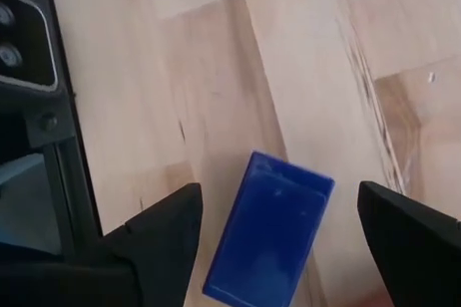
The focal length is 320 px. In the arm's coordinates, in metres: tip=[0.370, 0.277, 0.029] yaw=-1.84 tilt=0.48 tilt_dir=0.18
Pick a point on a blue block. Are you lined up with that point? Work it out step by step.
Blue block: at (269, 233)
Where the gripper would land: (293, 188)
Offset right in the image: about -0.010 m
Offset up in the image: about -0.018 m
Image right, in the arm's axes = (cos(yaw), sin(yaw)) = (cos(-1.84), sin(-1.84)) = (-0.266, -0.964)
Image up, in the arm's axes = (-sin(yaw), cos(yaw)) = (0.964, -0.266)
Move = offset right * image right + offset up * image up = -0.010 * (-0.266, -0.964) + (-0.018) * (0.964, -0.266) = (-0.015, 0.014) m
New position = tip + move = (0.370, 0.277) + (-0.015, 0.014) = (0.355, 0.291) m
Distance to move = sqrt((-0.015)^2 + 0.014^2) = 0.021 m
Lined up (within 0.02 m)? 0.021 >= 0.02, so no
